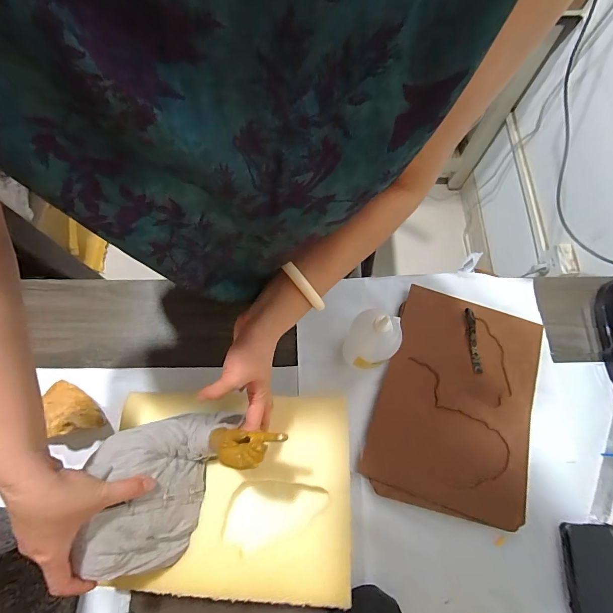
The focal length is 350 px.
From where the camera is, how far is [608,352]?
0.592 metres

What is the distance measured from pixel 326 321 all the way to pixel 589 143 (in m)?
0.793

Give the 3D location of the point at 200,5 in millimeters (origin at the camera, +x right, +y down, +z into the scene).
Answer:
(-45, -128, 149)

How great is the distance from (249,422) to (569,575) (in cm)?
53.0

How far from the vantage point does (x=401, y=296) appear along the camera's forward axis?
657 millimetres

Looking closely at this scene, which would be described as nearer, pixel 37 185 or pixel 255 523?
pixel 37 185

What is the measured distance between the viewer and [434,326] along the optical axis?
61.1 centimetres

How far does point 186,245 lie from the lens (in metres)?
0.284

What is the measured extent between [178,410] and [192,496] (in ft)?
0.406

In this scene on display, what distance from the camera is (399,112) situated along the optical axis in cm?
20.7

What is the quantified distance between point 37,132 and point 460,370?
1.986 feet

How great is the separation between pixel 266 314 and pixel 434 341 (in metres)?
0.344

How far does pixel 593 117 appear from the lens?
82.9 centimetres

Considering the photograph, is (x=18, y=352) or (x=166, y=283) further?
(x=166, y=283)

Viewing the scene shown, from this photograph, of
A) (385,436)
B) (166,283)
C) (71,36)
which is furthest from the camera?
(166,283)

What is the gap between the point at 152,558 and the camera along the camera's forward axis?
1.330 ft

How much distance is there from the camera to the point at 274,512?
47.9 cm

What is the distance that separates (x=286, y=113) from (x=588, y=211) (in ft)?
3.104

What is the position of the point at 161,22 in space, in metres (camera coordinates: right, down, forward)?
(-0.063, -0.124, 0.153)

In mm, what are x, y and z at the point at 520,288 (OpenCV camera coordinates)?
(387, -33, 633)

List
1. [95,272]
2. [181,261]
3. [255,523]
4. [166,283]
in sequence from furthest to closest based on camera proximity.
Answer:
[95,272] > [166,283] > [255,523] > [181,261]

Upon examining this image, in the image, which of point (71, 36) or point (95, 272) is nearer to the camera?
point (71, 36)

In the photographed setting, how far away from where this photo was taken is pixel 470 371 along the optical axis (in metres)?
0.590
